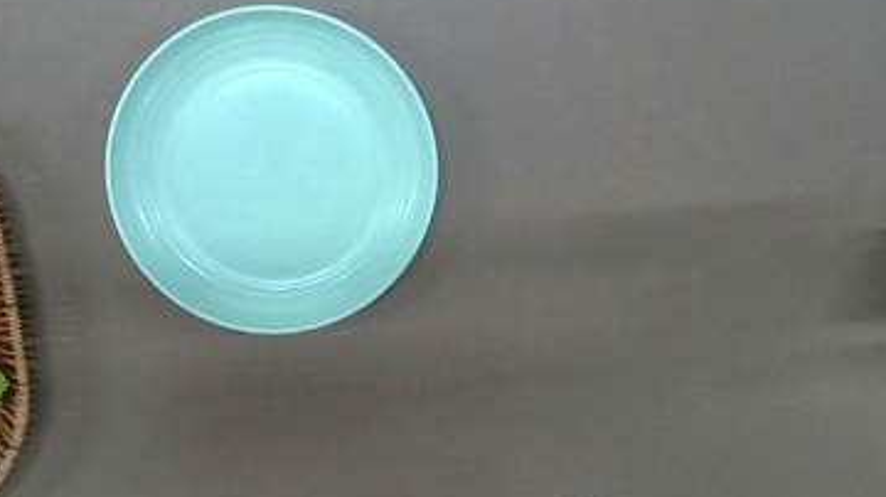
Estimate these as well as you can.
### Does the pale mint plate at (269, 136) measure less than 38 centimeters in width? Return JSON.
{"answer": true}

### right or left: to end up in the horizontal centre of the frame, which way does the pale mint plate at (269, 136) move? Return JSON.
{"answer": "right"}

